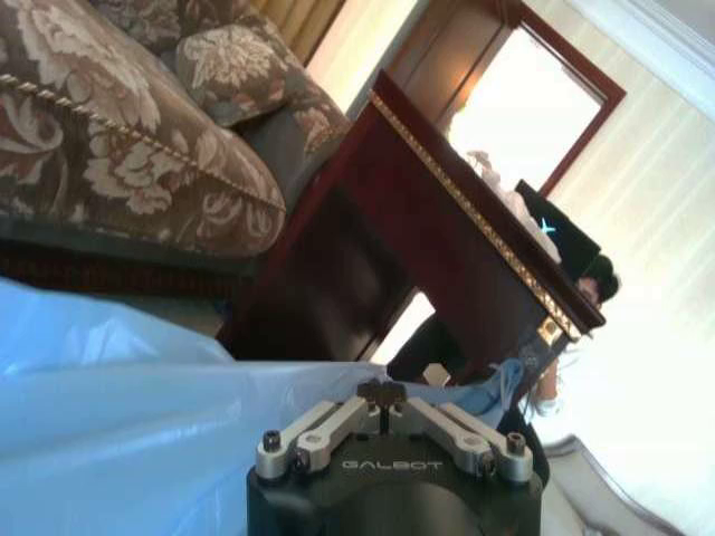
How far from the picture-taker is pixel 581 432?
2545 mm

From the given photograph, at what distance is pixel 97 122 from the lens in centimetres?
63.7

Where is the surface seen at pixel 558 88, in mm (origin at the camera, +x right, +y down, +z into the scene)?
(1494, -1044, 2764)

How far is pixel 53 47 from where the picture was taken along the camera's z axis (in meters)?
0.592

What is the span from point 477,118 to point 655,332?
170.8cm

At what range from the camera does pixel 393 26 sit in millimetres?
2516

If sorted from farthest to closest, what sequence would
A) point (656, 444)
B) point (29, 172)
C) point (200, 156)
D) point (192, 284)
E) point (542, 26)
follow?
point (542, 26) → point (656, 444) → point (192, 284) → point (200, 156) → point (29, 172)

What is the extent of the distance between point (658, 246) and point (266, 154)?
2635 millimetres

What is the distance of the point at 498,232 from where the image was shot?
58.3cm

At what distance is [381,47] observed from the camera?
255.4 centimetres

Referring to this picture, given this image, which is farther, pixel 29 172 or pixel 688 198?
pixel 688 198

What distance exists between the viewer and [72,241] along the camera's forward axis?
78.3 cm

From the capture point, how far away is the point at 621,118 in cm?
258.5

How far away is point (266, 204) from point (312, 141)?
0.891 ft

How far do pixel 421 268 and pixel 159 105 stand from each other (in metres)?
0.624

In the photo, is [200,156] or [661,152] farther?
[661,152]

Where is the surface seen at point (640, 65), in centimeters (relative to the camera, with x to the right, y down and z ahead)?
(197.0, -109.2, 255.9)
